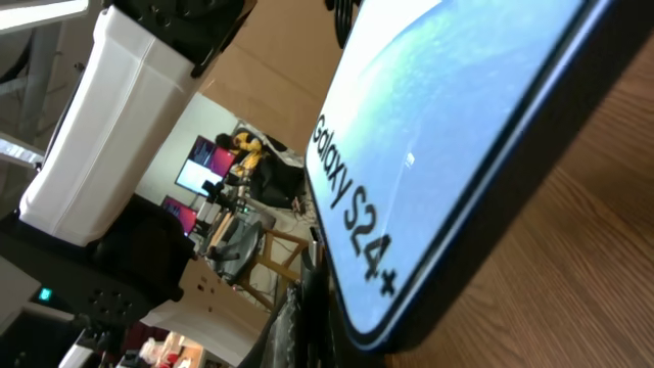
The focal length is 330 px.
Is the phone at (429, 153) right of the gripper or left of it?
Right, that's it.
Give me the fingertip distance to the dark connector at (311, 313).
It's 1.6 cm.
